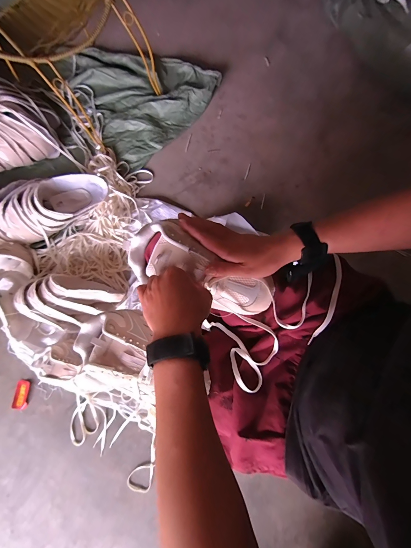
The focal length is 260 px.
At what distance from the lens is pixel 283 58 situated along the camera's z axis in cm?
117.4

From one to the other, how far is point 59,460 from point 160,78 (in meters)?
1.474

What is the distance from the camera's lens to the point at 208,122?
41.48 inches

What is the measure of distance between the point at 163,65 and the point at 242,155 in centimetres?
52.2

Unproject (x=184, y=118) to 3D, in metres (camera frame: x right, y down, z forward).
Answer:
(-0.087, -0.640, 1.052)

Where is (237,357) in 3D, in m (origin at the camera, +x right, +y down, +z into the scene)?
(0.056, 0.145, 0.446)

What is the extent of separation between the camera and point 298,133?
3.417 ft

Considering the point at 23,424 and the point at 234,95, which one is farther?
the point at 234,95

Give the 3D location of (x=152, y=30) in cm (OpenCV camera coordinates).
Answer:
(-24.3, -111.3, 116.7)

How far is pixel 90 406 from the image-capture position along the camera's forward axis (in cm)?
84.5

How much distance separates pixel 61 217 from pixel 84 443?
745mm

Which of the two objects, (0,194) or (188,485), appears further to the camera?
(0,194)

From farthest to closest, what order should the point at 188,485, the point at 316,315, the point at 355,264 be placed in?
the point at 355,264, the point at 316,315, the point at 188,485

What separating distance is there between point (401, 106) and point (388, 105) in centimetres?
4.6

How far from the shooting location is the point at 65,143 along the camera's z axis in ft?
3.351

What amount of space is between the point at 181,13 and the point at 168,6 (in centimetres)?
6.6

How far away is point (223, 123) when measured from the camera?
1.056 meters

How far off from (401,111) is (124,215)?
1149mm

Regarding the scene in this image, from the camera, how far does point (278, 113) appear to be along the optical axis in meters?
1.036

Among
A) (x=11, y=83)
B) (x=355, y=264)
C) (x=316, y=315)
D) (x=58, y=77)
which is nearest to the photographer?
(x=316, y=315)

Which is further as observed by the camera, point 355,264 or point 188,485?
point 355,264

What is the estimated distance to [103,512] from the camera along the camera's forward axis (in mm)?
801

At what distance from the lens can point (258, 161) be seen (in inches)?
39.43
